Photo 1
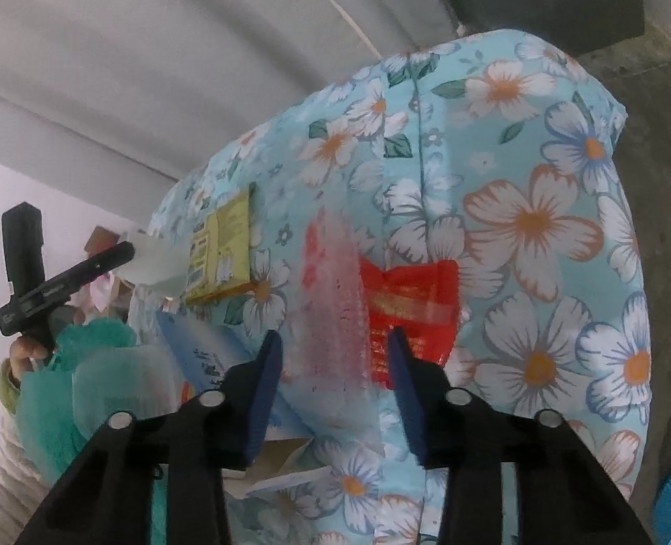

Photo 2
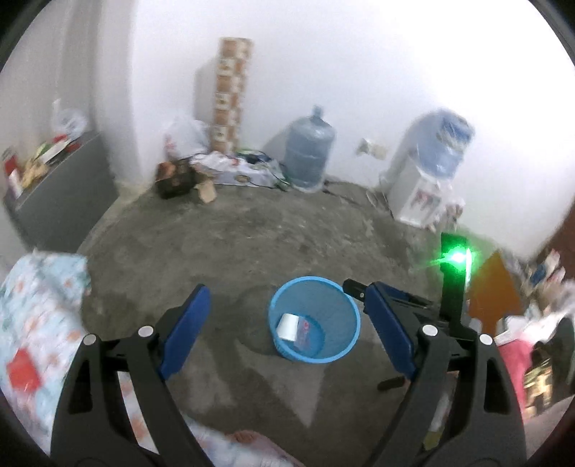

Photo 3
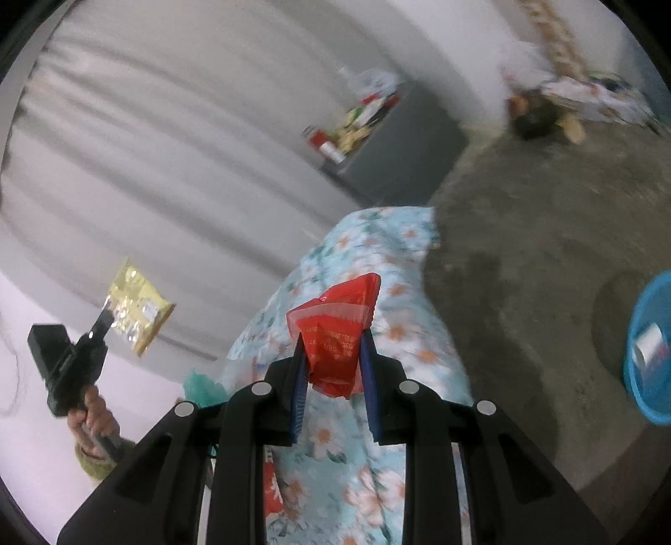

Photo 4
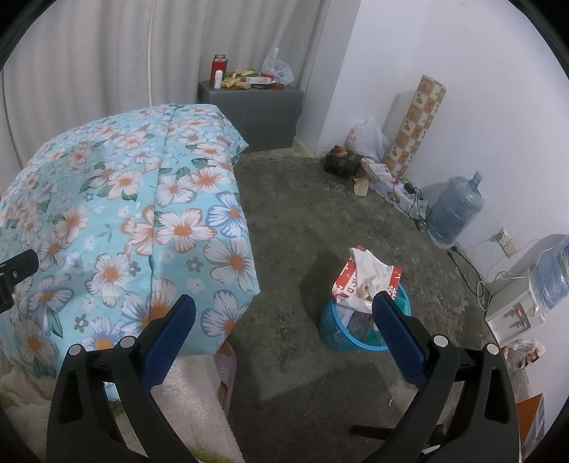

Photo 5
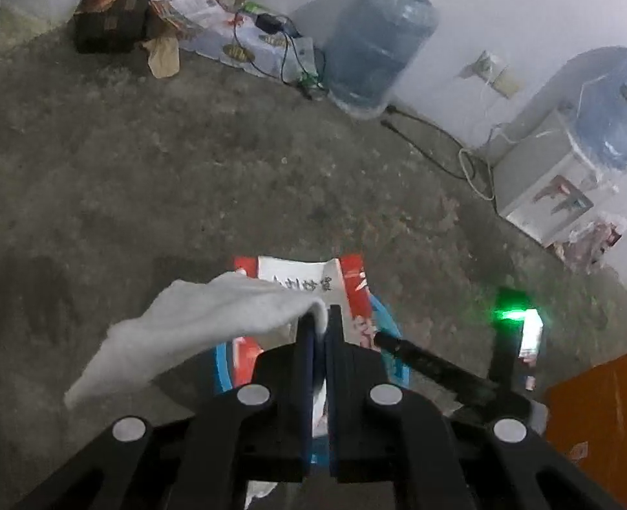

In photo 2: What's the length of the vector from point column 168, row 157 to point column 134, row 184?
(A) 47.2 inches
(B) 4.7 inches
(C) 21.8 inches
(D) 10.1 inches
D
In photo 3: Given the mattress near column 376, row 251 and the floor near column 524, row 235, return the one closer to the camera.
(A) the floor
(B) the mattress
B
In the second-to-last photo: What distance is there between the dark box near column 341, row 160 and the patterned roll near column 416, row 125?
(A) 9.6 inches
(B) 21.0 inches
B
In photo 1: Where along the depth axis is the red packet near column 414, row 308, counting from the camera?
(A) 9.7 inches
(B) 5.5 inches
B
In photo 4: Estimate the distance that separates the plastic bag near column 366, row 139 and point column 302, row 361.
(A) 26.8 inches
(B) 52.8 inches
B
